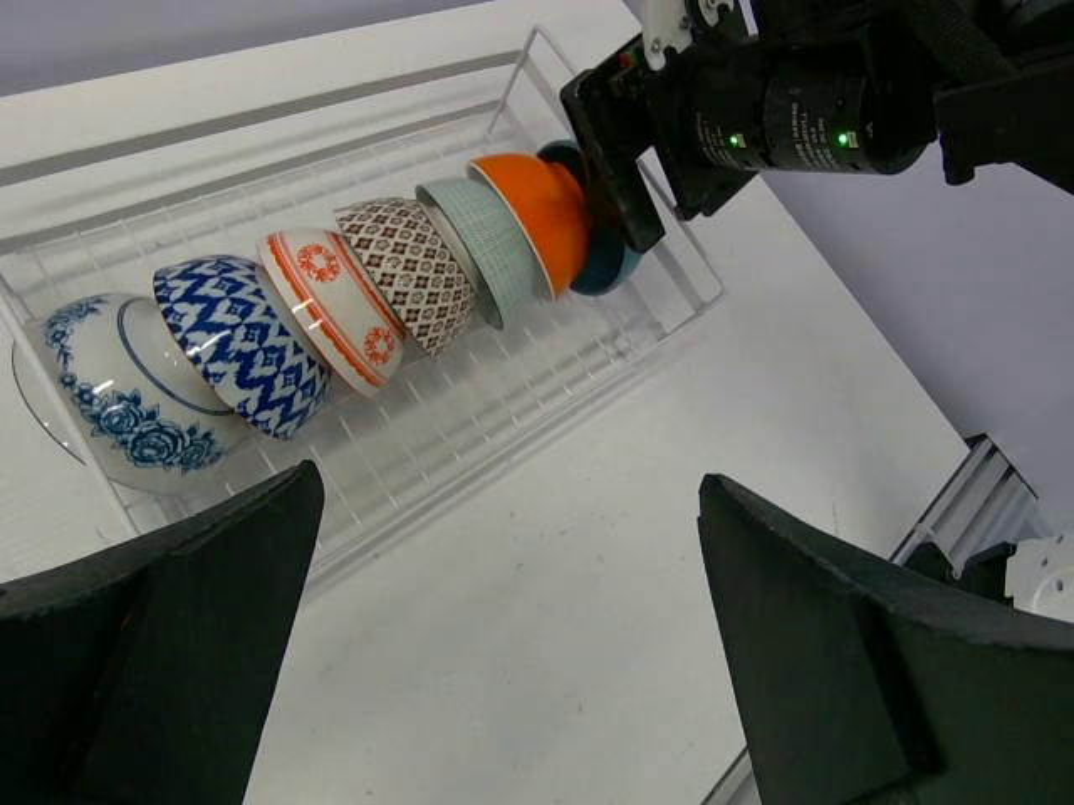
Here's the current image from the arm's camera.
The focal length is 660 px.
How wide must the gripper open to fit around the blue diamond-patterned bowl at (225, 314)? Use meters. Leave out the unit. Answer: 0.053
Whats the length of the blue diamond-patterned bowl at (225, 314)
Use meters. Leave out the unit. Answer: 0.104
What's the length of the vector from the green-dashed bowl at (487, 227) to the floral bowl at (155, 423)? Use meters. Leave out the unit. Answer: 0.216
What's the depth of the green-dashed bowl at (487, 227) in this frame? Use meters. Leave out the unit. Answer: 0.408
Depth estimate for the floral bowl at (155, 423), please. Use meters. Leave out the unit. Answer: 0.311
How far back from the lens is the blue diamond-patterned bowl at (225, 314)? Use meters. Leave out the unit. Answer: 0.327
